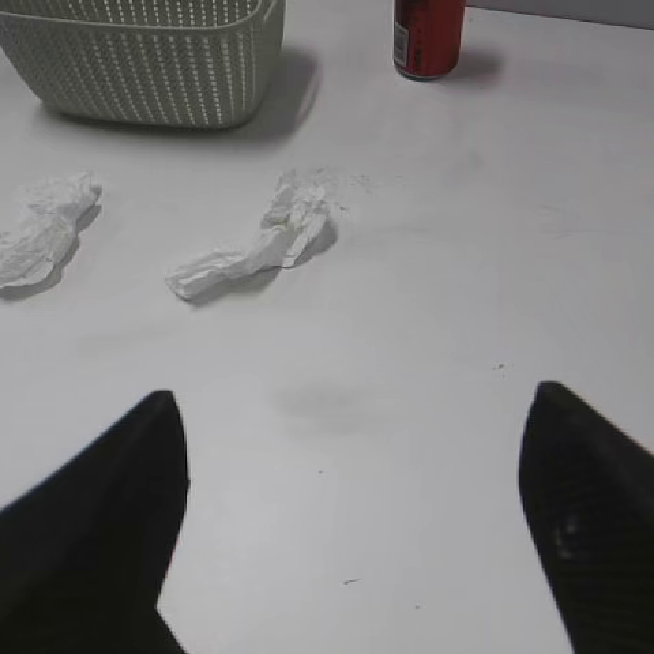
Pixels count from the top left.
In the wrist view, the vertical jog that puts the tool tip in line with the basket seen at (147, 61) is 3.2 cm up.
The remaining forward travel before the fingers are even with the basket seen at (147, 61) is 39.7 cm.
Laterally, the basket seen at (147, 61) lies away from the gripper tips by 13.7 cm left.
